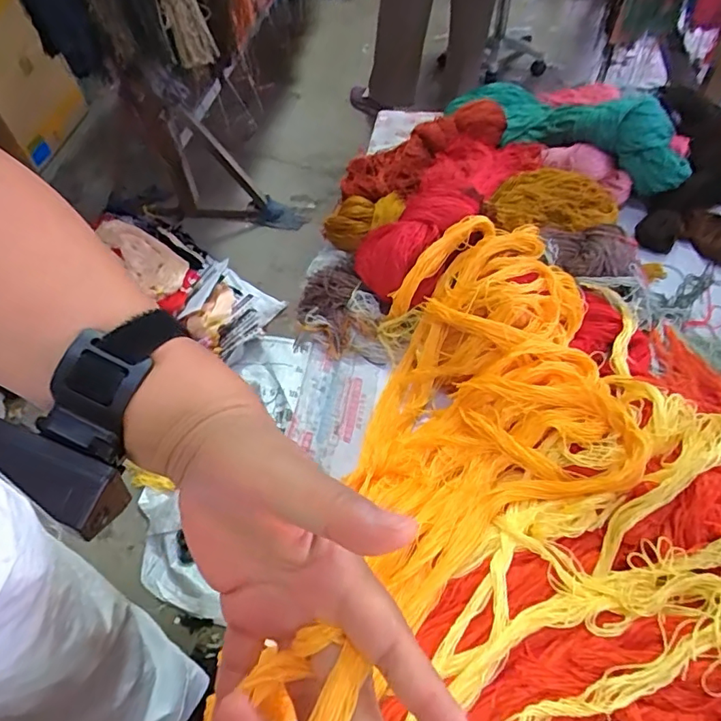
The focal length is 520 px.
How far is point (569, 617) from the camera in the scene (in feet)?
1.231

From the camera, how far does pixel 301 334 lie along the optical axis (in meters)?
0.608

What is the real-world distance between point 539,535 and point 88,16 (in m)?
1.429

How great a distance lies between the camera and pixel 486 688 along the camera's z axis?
1.188 feet

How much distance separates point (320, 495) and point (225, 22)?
48.85 inches

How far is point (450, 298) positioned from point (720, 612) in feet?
1.075

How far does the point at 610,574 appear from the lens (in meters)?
0.387

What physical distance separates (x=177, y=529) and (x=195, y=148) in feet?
3.352

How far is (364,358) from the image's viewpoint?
58.9 cm

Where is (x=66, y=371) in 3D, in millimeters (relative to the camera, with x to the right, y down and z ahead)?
(-134, 5, 238)

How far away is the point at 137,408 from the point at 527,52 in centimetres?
175.1

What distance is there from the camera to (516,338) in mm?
480

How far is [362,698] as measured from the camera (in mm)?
199

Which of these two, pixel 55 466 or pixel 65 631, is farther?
pixel 65 631

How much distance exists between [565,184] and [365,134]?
119.4cm

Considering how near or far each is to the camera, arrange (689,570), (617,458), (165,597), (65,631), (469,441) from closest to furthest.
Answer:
(689,570) → (617,458) → (469,441) → (65,631) → (165,597)

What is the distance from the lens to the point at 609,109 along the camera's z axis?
0.638 metres

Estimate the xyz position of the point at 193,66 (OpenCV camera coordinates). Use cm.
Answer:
(-38.4, -67.4, 120.3)

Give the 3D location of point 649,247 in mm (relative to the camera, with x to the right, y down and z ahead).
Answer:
(360, -140, 653)

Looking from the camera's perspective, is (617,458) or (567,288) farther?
(567,288)

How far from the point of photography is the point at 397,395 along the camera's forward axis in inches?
22.02

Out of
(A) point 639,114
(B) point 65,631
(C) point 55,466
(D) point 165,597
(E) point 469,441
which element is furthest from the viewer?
(D) point 165,597

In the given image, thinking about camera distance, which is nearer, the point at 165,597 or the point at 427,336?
the point at 427,336
